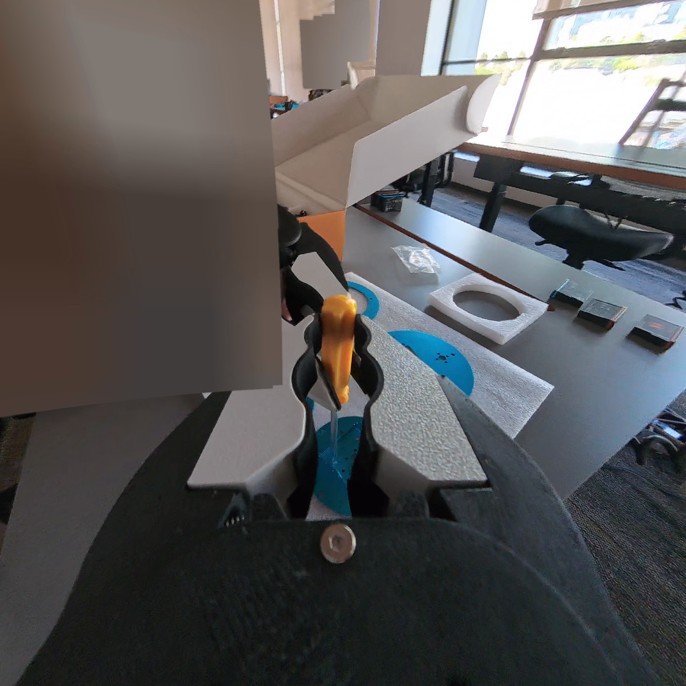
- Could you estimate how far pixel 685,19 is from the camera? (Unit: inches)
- ~79.5 inches
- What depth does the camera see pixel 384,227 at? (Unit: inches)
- ~24.9 inches
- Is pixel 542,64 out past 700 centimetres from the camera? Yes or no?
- no
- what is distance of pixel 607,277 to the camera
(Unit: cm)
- ~198.7 centimetres
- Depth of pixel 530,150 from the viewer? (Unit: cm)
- ~114.4 centimetres
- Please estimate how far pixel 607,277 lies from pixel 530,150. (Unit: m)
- ~1.407 metres
